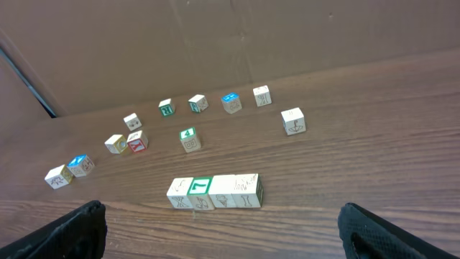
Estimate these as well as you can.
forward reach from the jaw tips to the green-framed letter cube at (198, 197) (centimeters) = 15.3
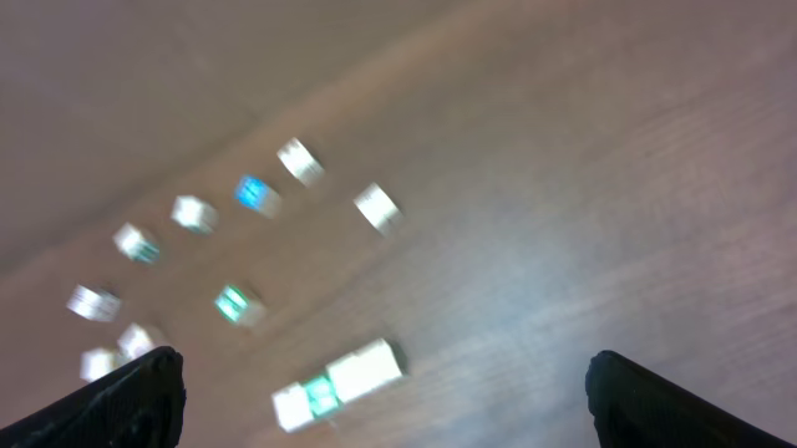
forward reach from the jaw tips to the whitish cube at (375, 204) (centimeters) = 30.2
